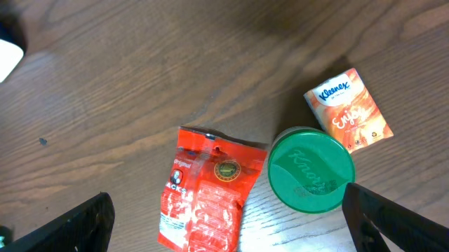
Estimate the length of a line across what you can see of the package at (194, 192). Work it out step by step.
Physical span ~ 9.2 cm
Endpoints: (165, 184), (242, 207)
Span in the image = sqrt((242 - 165)**2 + (207 - 184)**2) = 80 px
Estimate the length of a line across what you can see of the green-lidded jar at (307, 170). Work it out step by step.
Physical span ~ 6.3 cm
Endpoints: (287, 204), (329, 136)
Span in the image = sqrt((329 - 287)**2 + (204 - 136)**2) = 80 px
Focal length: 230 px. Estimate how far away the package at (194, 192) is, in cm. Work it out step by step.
Depth = focal length * physical span / span in the image = 230 * 9.2 / 80 = 26.4 cm
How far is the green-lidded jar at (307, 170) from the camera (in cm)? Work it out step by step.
Depth = focal length * physical span / span in the image = 230 * 6.3 / 80 = 18.1 cm
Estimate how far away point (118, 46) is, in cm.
31.2
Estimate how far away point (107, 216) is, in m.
0.092
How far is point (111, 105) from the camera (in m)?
0.318
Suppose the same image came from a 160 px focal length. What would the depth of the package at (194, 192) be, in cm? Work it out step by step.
Depth = focal length * physical span / span in the image = 160 * 9.2 / 80 = 18.4 cm
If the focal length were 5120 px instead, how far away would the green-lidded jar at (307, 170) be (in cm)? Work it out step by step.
Depth = focal length * physical span / span in the image = 5120 * 6.3 / 80 = 403.2 cm
